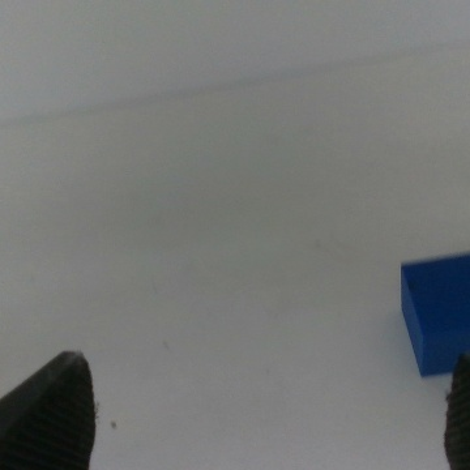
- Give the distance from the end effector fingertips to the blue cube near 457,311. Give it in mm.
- 229 millimetres.
